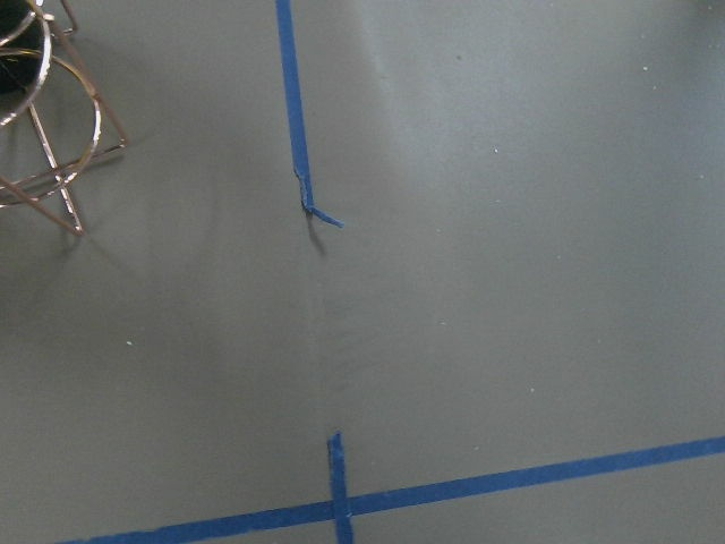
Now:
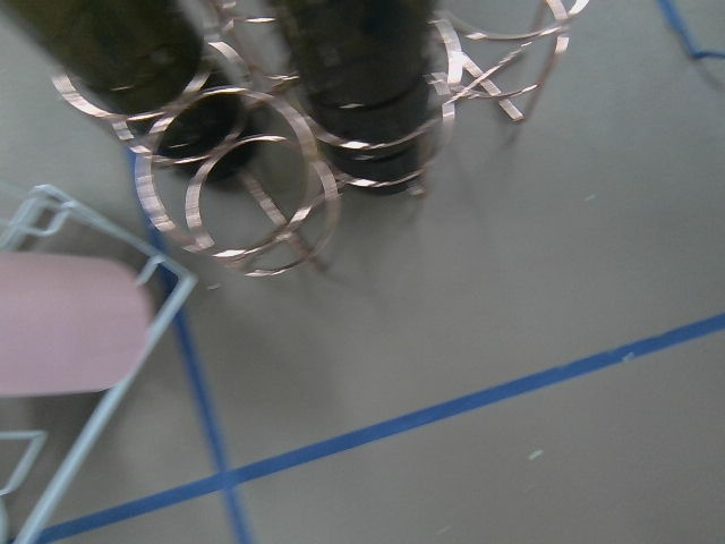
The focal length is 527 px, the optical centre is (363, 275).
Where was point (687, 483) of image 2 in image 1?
out of view
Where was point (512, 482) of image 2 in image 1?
out of view
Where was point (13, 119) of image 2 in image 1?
out of view
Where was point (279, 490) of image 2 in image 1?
out of view
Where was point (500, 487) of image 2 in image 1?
out of view
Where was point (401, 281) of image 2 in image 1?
out of view
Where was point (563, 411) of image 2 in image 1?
out of view
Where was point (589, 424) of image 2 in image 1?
out of view
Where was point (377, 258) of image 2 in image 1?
out of view
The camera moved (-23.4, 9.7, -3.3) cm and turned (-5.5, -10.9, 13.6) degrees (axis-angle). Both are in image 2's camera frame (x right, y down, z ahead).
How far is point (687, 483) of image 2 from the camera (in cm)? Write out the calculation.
In image 1: out of view, so can't triangulate
Estimated depth: about 32.5 cm
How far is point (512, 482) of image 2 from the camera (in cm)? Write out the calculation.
In image 1: out of view, so can't triangulate
Estimated depth: about 33.2 cm
